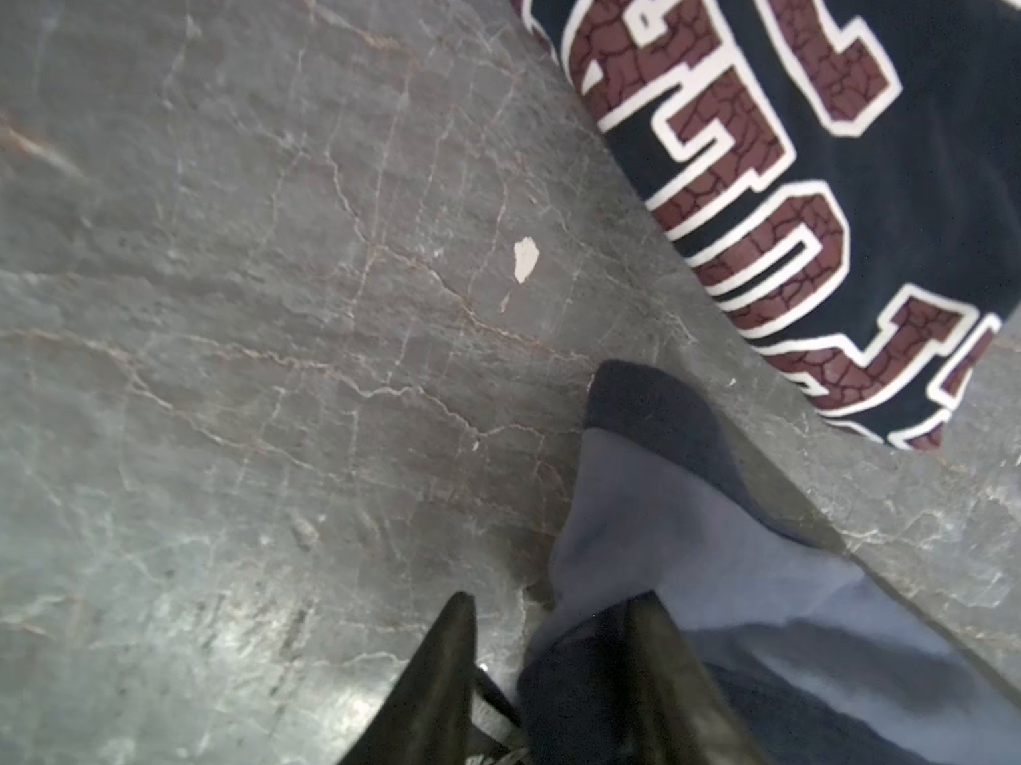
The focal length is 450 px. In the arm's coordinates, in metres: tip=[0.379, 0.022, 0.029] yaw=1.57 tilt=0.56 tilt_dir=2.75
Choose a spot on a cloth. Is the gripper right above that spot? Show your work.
Cloth: pixel (873, 151)
Spot straight below the gripper: (529, 595)
Gap right in the image ≈ 0.073 m
Gap up in the image ≈ 0.098 m
Image right, in the arm's axes = (cos(yaw), sin(yaw)) = (cos(1.57), sin(1.57)) = (0.001, 1.000)
Image up, in the arm's axes = (-sin(yaw), cos(yaw)) = (-1.000, 0.001)
Move = gap right * image right + gap up * image up = 0.073 * (0.001, 1.000) + 0.098 * (-1.000, 0.001) = (-0.098, 0.073) m
Goal = tip + move = (0.379, 0.022) + (-0.098, 0.073) = (0.281, 0.095) m
Distance to move = sqrt((-0.098)^2 + 0.073^2) = 0.122 m
Lined up (within 0.02 m)? 0.122 >= 0.02, so no
